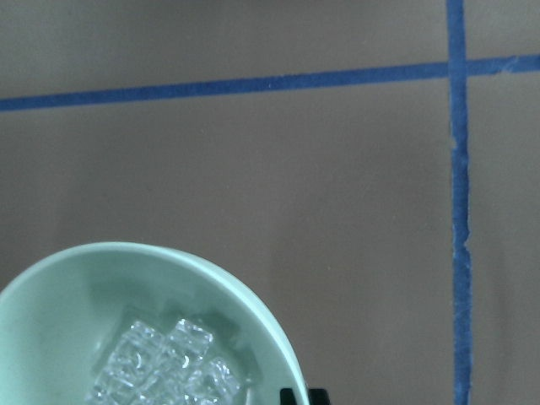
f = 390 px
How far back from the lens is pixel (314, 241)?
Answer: Looks like 0.246 m.
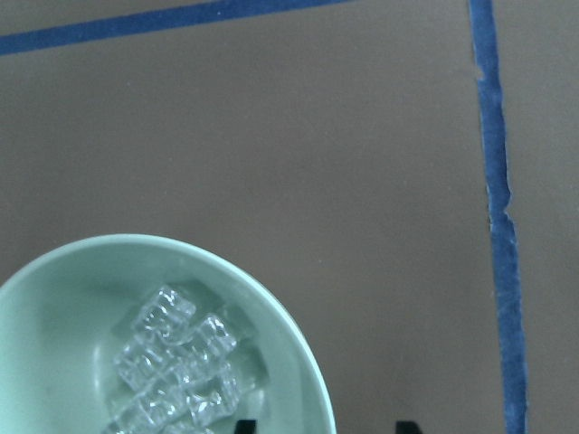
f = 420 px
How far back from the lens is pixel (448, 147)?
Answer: Looks like 0.177 m.
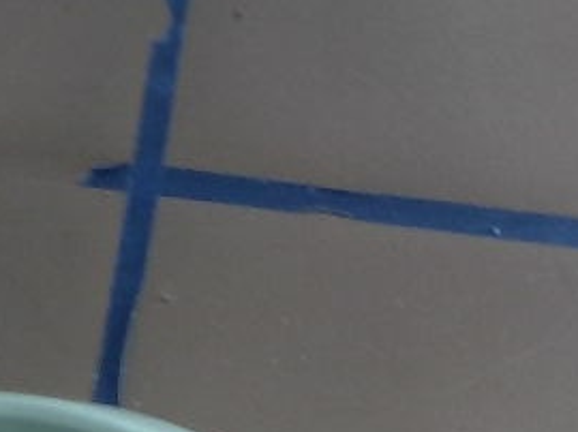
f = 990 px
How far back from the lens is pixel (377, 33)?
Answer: Looks like 0.297 m.
